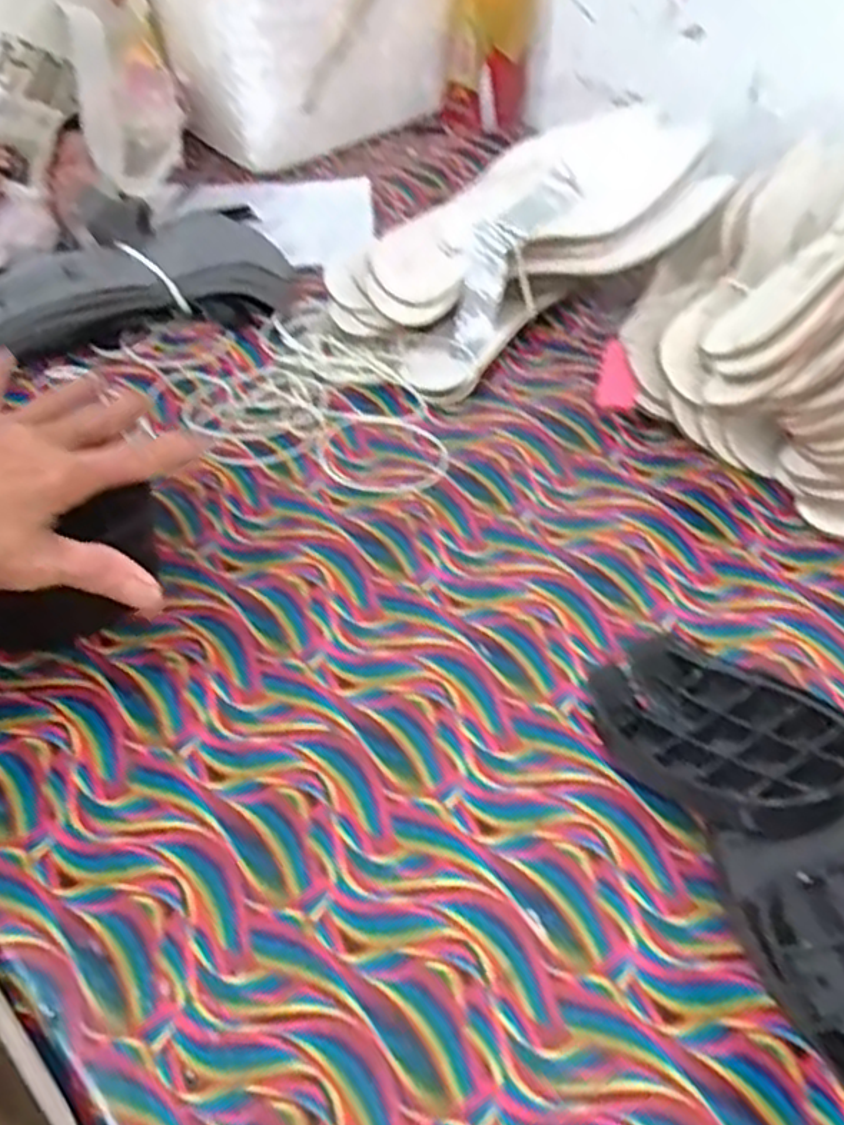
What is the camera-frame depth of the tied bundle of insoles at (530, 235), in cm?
68.1
